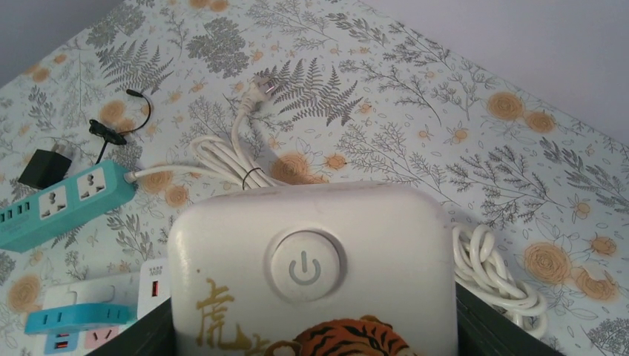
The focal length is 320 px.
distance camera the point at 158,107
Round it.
approx. 45 cm
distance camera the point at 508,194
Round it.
approx. 33 cm
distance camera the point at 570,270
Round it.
approx. 30 cm
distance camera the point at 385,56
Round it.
approx. 43 cm
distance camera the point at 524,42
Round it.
approx. 34 cm
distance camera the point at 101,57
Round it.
approx. 51 cm
